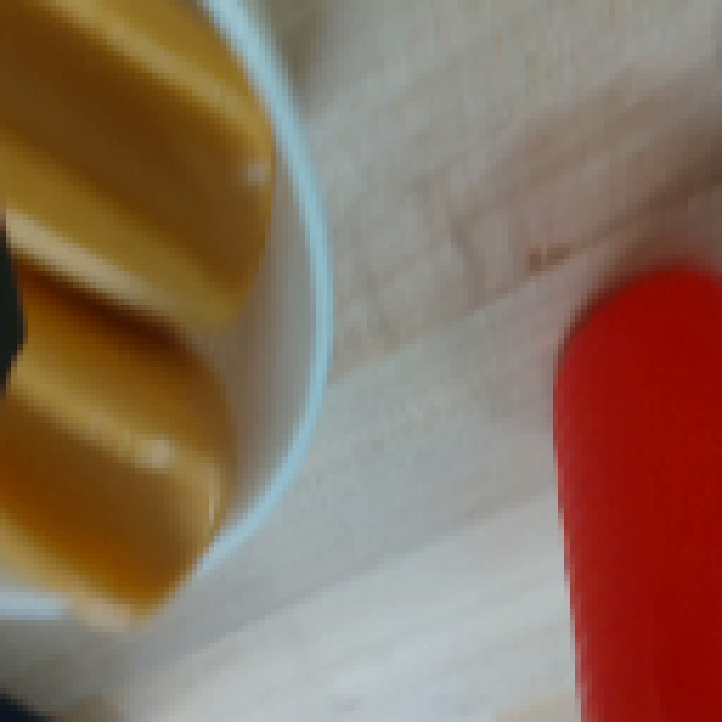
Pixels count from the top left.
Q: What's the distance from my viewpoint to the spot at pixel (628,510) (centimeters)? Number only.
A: 14.8
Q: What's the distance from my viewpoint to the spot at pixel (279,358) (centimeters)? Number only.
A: 11.3
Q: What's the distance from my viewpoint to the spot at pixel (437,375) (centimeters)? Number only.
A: 18.4
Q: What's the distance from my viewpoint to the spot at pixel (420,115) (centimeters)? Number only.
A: 14.0
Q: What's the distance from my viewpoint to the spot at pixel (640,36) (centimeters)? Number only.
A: 13.5
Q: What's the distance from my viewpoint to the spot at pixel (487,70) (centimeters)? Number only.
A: 13.6
